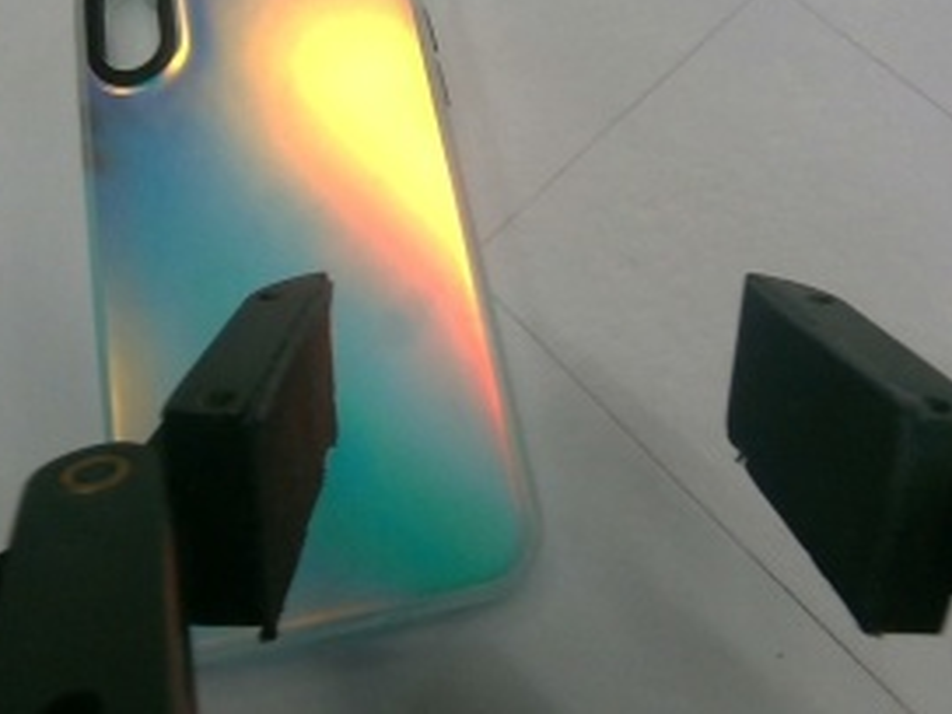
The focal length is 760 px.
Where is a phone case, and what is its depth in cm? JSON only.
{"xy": [271, 176], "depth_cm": 16.1}
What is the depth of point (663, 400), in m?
0.145
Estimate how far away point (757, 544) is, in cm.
13.8
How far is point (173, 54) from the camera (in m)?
0.168
